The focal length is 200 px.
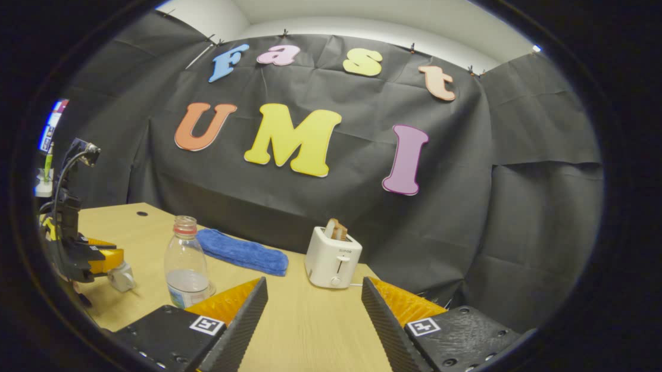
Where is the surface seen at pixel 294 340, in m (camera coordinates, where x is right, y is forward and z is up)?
(-0.056, 0.220, -0.299)

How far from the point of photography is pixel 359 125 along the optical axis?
73.5cm

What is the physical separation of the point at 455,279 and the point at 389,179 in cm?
53.0

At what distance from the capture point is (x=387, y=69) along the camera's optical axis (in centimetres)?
79.2

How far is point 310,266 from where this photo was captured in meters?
0.522

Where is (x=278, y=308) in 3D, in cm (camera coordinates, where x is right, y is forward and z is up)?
(-10.8, 32.2, -29.5)

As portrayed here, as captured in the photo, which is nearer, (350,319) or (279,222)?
(350,319)

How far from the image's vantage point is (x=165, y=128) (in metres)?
0.794

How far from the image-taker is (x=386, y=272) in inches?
25.80

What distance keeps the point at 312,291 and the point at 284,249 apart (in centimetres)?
32.9

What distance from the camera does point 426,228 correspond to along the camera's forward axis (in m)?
0.634

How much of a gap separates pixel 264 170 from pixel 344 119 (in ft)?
1.323

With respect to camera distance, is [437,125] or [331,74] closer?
[437,125]

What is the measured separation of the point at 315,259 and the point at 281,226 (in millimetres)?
274

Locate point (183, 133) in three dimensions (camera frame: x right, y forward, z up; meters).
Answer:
(-0.796, 0.786, 0.348)

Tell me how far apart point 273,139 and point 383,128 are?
0.448m

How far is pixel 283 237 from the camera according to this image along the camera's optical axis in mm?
721

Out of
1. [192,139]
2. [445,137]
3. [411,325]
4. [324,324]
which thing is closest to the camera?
[411,325]

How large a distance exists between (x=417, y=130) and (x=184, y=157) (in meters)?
1.070

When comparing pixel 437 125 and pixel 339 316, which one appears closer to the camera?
pixel 339 316

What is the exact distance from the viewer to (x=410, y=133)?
662 mm

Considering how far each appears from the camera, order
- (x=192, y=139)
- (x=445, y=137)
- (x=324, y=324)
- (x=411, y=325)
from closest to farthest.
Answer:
(x=411, y=325)
(x=324, y=324)
(x=445, y=137)
(x=192, y=139)

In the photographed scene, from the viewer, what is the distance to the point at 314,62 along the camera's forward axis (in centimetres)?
82.3
